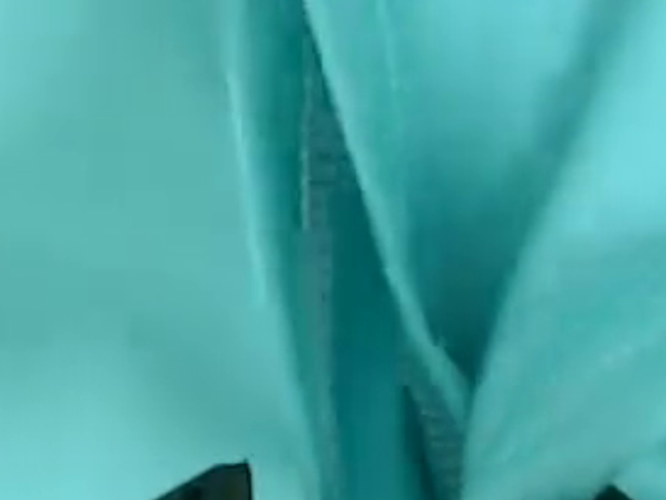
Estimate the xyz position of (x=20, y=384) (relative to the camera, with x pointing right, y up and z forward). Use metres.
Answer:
(-0.045, -0.019, 0.157)

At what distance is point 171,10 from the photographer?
0.144 m

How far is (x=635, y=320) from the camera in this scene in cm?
12.2

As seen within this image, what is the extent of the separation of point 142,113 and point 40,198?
0.022 m

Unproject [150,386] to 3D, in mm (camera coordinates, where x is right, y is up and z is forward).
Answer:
(-25, -19, 148)

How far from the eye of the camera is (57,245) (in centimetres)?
15.3

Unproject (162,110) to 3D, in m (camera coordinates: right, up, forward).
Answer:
(-0.022, 0.018, 0.145)

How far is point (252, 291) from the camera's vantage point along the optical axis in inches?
5.64

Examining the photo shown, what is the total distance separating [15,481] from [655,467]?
0.089 metres

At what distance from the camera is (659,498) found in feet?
0.421

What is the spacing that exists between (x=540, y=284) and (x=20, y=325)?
0.076m

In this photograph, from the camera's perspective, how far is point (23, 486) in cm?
15.7

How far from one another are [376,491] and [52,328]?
0.052 meters

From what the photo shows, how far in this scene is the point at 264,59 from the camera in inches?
5.48

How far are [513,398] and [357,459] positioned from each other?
23 mm

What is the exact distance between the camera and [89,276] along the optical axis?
15.0 centimetres

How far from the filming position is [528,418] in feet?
0.402
